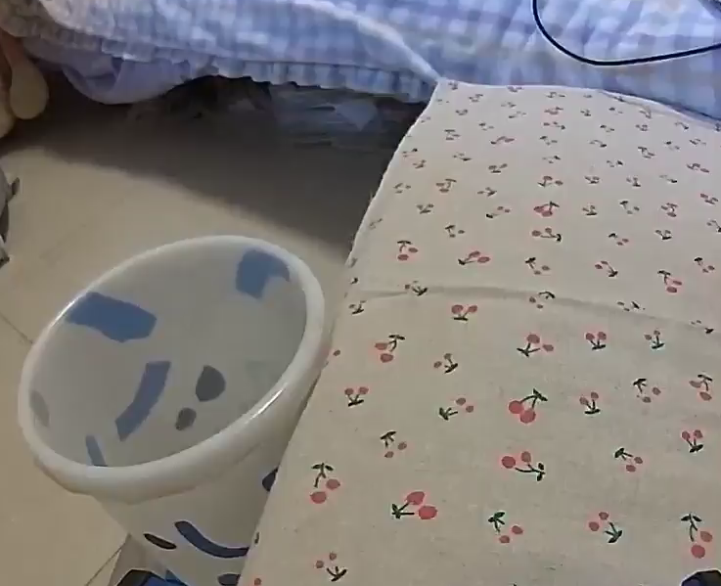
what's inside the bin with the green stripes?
the bin doesn't have green stripes, it's white with blue and grey shapes, and it looks empty.

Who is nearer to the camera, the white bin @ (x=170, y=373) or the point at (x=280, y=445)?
The point at (x=280, y=445).

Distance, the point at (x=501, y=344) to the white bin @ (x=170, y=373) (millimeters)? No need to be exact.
266 millimetres.

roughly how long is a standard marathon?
about 42 kilometres

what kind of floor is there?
it looks like a pale beige tiled floor.

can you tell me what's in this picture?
a whitish bin with blue and grey patches stands on the floor beside cream fabric printed with little red cherries, with blue and white checked bedding behind.

